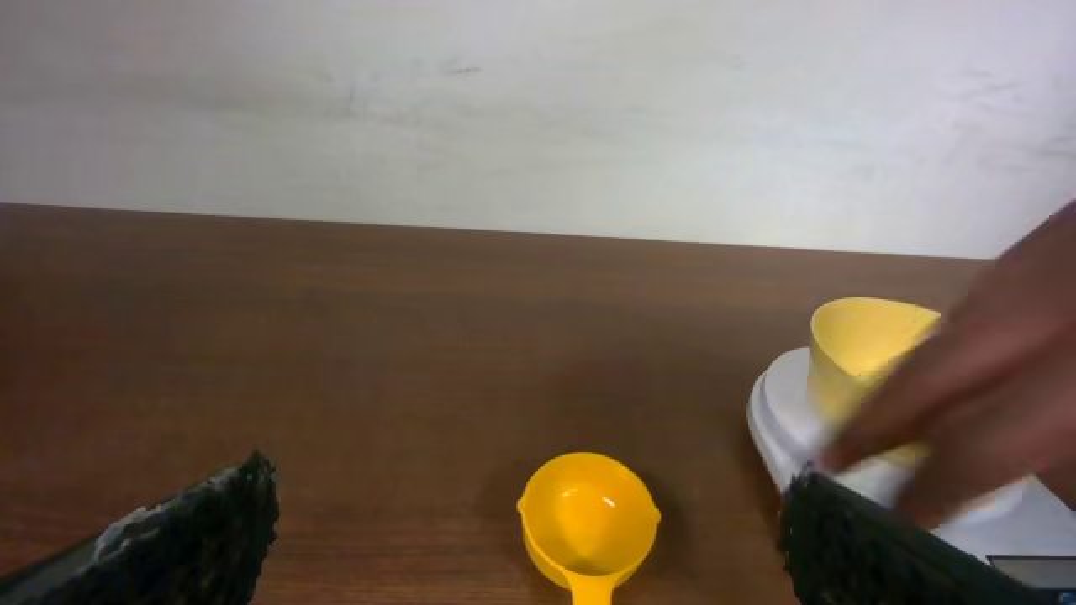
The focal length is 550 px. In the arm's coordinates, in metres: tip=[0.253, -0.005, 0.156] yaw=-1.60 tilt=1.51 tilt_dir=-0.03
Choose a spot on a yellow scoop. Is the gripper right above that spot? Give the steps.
Yellow scoop: pixel (589, 510)
Where the gripper would land: below the image
Error right in the image ~ 0.036 m
Error up in the image ~ 0.127 m
Image right, in the arm's axes = (cos(yaw), sin(yaw)) = (cos(-1.60), sin(-1.60)) = (-0.029, -1.000)
Image up, in the arm's axes = (-sin(yaw), cos(yaw)) = (1.000, -0.029)
Move = error right * image right + error up * image up = 0.036 * (-0.029, -1.000) + 0.127 * (1.000, -0.029) = (0.126, -0.040) m
Goal = tip + move = (0.253, -0.005) + (0.126, -0.040) = (0.379, -0.045) m
Length of the move = sqrt(0.126**2 + (-0.040)**2) = 0.132 m
Lined up (within 0.02 m)? 0.132 >= 0.02, so no
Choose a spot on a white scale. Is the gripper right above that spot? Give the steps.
White scale: pixel (1017, 526)
Where the gripper would land: below the image
Error right in the image ~ 0.260 m
Error up in the image ~ 0.123 m
Image right, in the arm's axes = (cos(yaw), sin(yaw)) = (cos(-1.60), sin(-1.60)) = (-0.029, -1.000)
Image up, in the arm's axes = (-sin(yaw), cos(yaw)) = (1.000, -0.029)
Move = error right * image right + error up * image up = 0.260 * (-0.029, -1.000) + 0.123 * (1.000, -0.029) = (0.115, -0.264) m
Goal = tip + move = (0.253, -0.005) + (0.115, -0.264) = (0.368, -0.269) m
Length of the move = sqrt(0.115**2 + (-0.264)**2) = 0.288 m
Lined up (within 0.02 m)? 0.288 >= 0.02, so no
